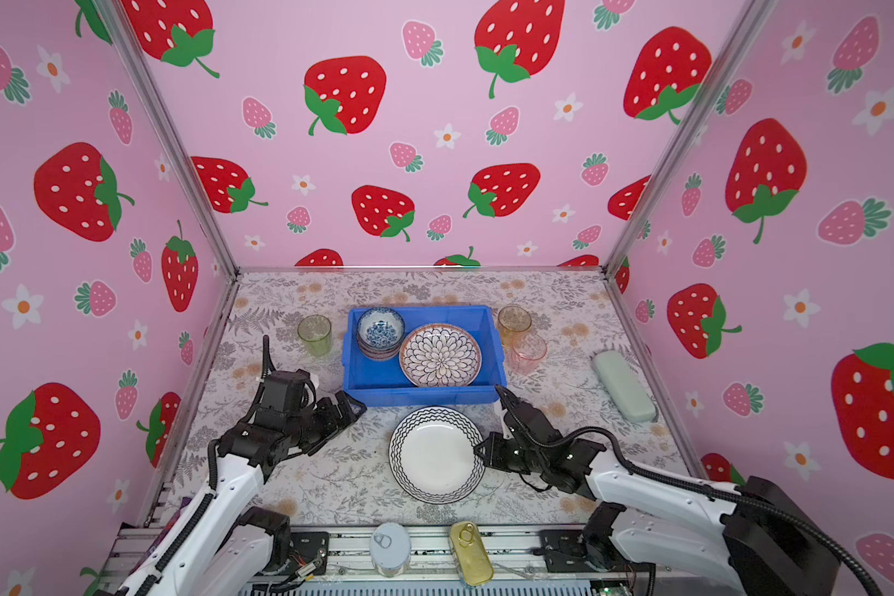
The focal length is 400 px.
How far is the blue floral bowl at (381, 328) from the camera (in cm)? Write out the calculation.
Endpoints: (381, 306), (381, 350)
Real size ≈ 10.7 cm
Size in pixels = 350 - 306 = 44 px
Depth = focal length * real size / size in pixels = 400 * 10.7 / 44 = 97.3 cm
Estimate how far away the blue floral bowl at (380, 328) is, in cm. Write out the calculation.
Endpoints: (358, 328), (403, 328)
Real size ≈ 11.4 cm
Size in pixels = 403 - 358 = 45 px
Depth = focal length * real size / size in pixels = 400 * 11.4 / 45 = 101.3 cm
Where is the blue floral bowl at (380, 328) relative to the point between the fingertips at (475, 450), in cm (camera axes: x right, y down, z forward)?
-21.2, -25.5, 15.0
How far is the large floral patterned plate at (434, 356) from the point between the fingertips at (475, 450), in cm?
26.0
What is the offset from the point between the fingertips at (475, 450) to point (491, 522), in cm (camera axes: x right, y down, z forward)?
2.1, 12.2, -6.2
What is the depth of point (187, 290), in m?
1.039
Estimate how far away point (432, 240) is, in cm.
119.6
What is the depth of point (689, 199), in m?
0.943
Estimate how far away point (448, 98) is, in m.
0.890
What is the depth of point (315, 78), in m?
0.857
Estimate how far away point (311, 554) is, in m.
0.749
